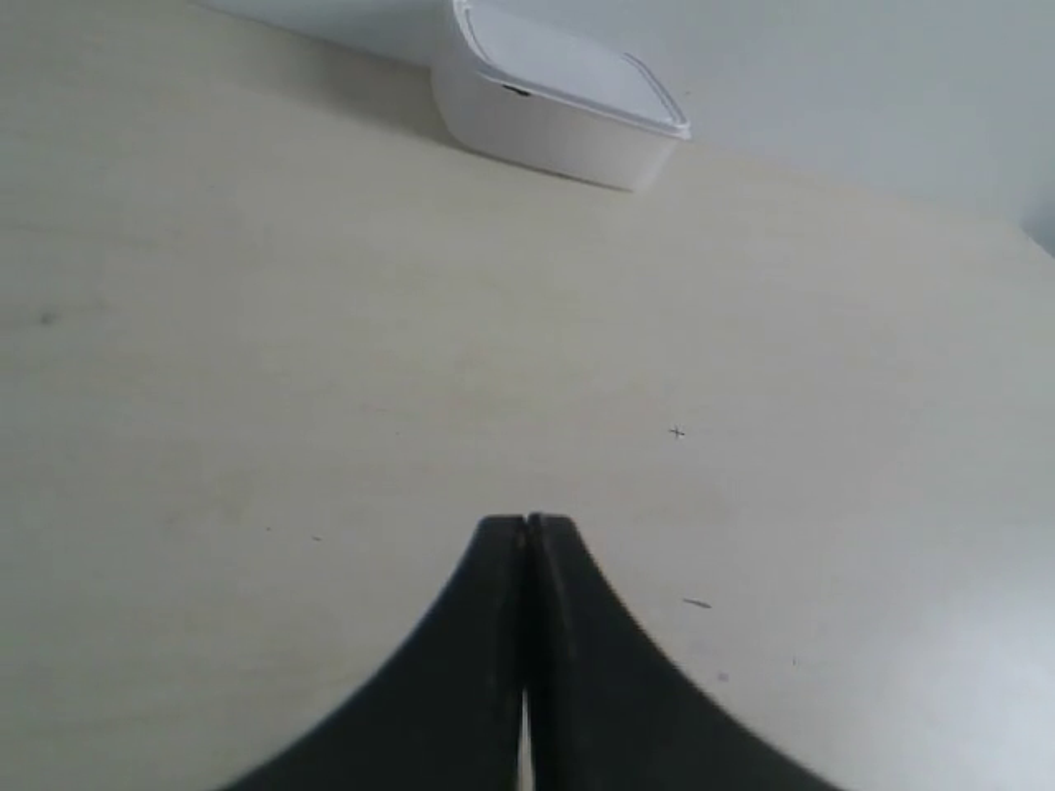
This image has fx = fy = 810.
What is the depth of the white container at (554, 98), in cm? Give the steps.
True size ≈ 19.5 cm
Edge pixels: (432, 59), (678, 146)
Size in pixels = √((678 - 432)² + (146 - 59)²) = 261 px
Distance = focal length × true size / size in pixels = 810 × 19.5 / 261 = 60.5 cm
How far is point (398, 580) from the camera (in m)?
0.302
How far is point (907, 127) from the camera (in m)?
0.830
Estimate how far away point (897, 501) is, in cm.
46.7
